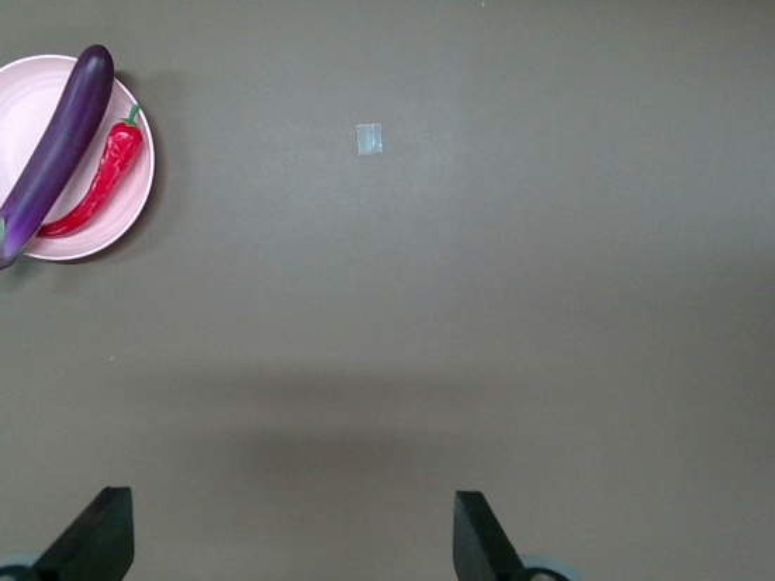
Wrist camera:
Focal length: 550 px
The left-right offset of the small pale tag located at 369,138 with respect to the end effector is 48 mm to the right.
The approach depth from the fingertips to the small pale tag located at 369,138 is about 402 mm.
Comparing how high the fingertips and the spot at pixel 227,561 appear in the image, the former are higher.
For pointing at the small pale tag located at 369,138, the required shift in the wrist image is up.
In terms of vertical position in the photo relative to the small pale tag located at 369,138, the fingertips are further down.
